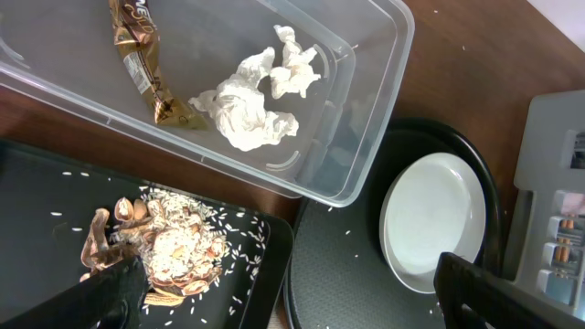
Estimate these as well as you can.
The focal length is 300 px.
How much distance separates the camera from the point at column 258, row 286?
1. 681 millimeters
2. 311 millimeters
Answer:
2.
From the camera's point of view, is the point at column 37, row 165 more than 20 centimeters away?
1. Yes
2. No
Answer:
1.
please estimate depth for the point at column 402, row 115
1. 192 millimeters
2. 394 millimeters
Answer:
2.
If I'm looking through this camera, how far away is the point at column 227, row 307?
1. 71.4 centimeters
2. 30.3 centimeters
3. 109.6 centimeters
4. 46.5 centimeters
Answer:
2.
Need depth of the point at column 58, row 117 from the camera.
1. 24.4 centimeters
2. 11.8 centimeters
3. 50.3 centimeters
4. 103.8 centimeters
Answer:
1.
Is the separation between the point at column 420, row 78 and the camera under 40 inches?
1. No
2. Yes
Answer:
2.
